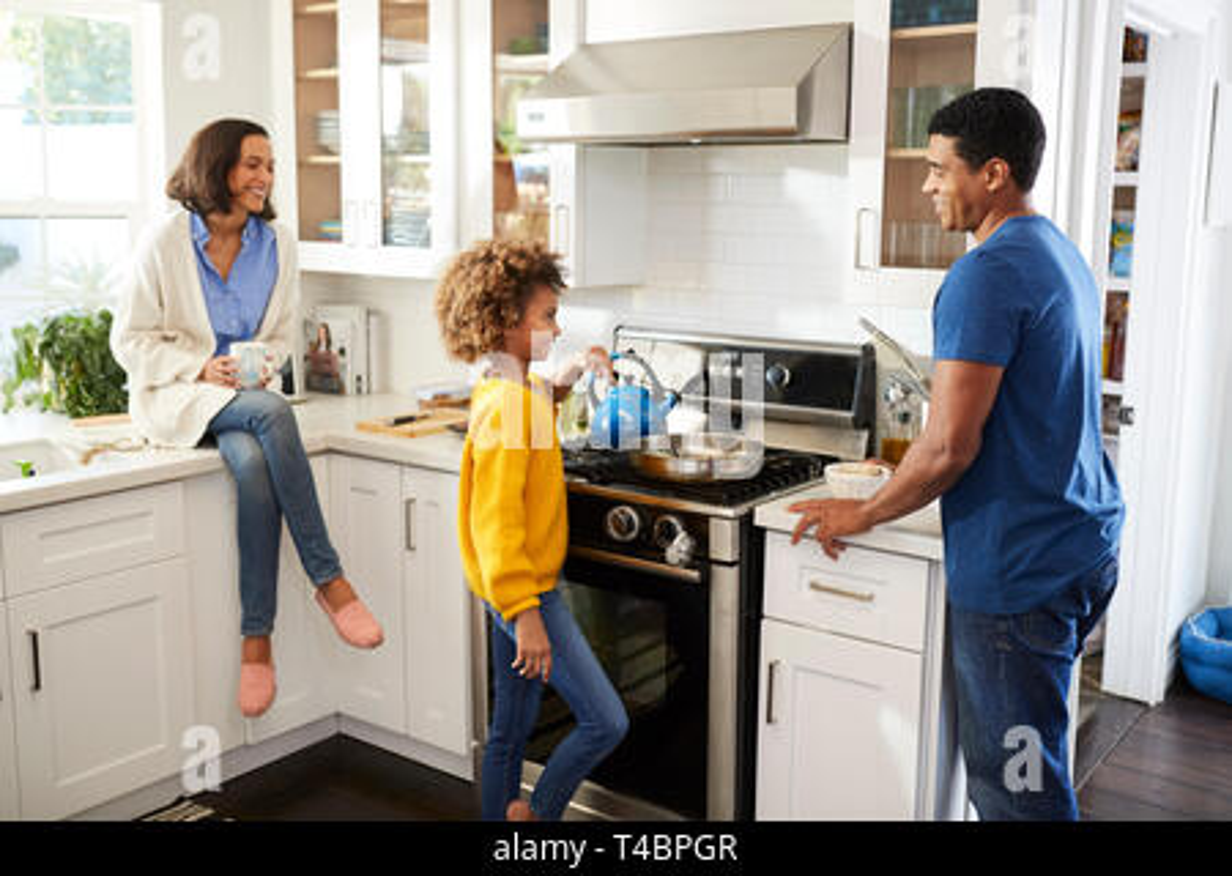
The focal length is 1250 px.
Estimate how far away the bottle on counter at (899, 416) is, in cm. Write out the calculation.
Endpoints: (906, 382), (891, 466)
Real size ≈ 20.2 cm
Apparent size = sqrt((906 - 891)^2 + (466 - 382)^2) = 85 px
Depth = focal length * real size / apparent size = 1250 * 20.2 / 85 = 297.1 cm
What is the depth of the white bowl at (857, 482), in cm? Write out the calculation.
Endpoints: (824, 476), (890, 476)
Real size ≈ 13.4 cm
Apparent size = 890 - 824 = 66 px
Depth = focal length * real size / apparent size = 1250 * 13.4 / 66 = 253.8 cm
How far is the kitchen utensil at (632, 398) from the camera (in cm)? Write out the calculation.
Endpoints: (632, 350), (632, 450)
Real size ≈ 23.0 cm
Apparent size = 450 - 350 = 100 px
Depth = focal length * real size / apparent size = 1250 * 23.0 / 100 = 287.5 cm
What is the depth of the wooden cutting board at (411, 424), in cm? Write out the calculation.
Endpoints: (358, 430), (465, 414)
Real size ≈ 28.8 cm
Apparent size = sqrt((465 - 358)^2 + (430 - 414)^2) = 108 px
Depth = focal length * real size / apparent size = 1250 * 28.8 / 108 = 333.3 cm
